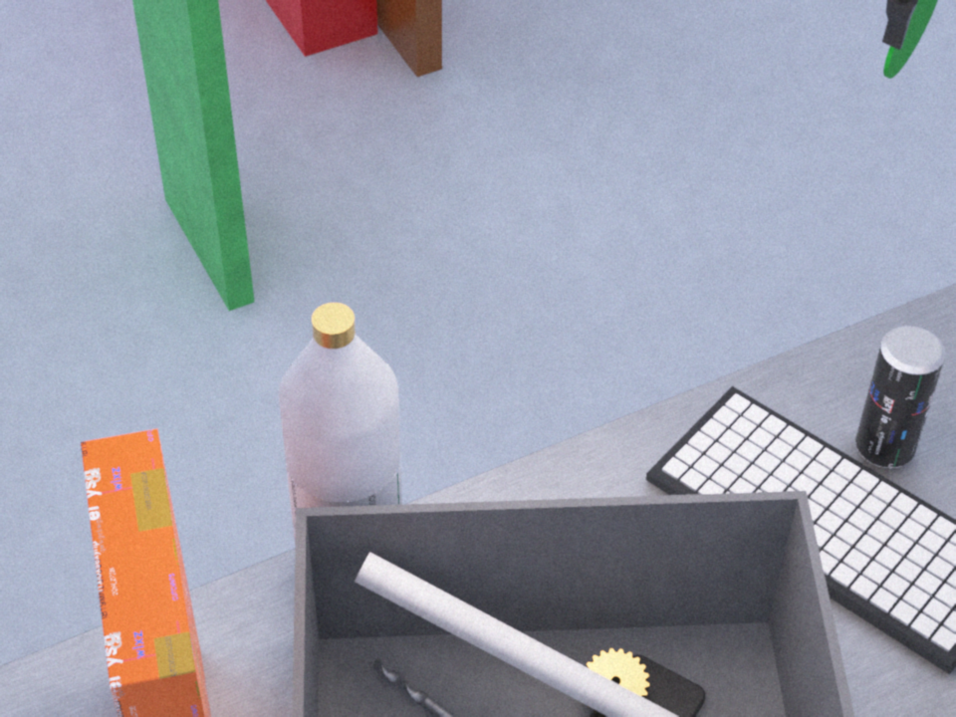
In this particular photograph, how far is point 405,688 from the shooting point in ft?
4.621

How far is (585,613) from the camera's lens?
1438 mm

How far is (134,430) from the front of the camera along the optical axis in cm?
257.9

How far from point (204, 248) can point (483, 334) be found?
0.445 m

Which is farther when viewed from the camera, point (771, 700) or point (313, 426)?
point (771, 700)

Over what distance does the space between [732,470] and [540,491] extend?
0.167m

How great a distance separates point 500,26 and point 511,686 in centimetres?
197.4

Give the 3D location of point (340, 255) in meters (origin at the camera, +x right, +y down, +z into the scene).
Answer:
(-0.216, -0.162, 2.817)

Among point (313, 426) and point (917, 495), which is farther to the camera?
point (917, 495)

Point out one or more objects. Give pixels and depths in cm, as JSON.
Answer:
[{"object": "box", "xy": [142, 581], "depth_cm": 114.8}, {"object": "can", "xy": [899, 396], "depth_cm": 149.6}]

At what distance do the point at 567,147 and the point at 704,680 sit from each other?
167.8cm

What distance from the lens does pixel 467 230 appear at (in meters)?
2.857

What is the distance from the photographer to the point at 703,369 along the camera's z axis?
2668 millimetres

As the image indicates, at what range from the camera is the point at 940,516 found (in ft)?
4.987

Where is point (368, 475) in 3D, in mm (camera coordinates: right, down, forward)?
(-81, 87, 1333)

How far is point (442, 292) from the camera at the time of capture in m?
2.767

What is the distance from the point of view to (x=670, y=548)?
4.511 feet

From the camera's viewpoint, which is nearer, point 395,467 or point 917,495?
point 395,467
